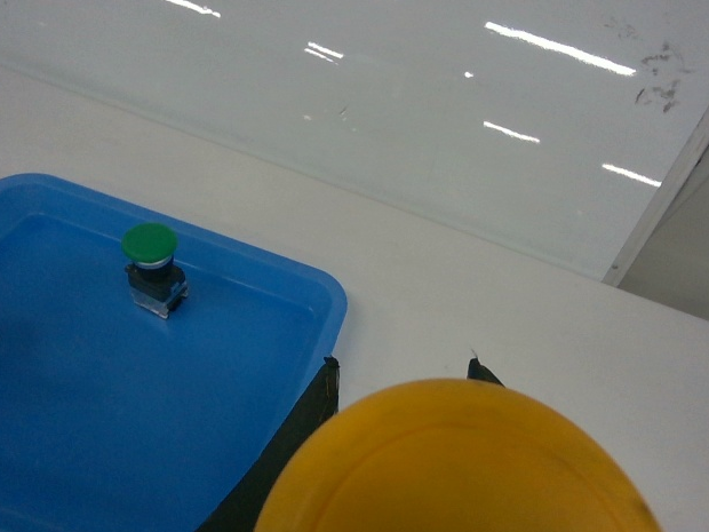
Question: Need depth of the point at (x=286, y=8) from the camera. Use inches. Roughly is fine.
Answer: The z-distance from the camera to the point at (x=286, y=8) is 19 inches.

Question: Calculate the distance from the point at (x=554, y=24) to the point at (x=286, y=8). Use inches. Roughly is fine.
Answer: The estimated distance from the point at (x=286, y=8) to the point at (x=554, y=24) is 11 inches.

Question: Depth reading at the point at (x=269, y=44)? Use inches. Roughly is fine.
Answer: The point at (x=269, y=44) is at a depth of 20 inches.

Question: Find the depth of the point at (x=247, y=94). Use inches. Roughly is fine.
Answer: From the lens, the point at (x=247, y=94) is about 21 inches away.

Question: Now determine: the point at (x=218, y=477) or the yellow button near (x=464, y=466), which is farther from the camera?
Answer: Comparing the yellow button near (x=464, y=466) and the point at (x=218, y=477), the more distant object is the point at (x=218, y=477).

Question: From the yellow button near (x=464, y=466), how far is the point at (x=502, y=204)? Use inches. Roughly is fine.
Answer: The yellow button near (x=464, y=466) and the point at (x=502, y=204) sit about 20 inches from each other.

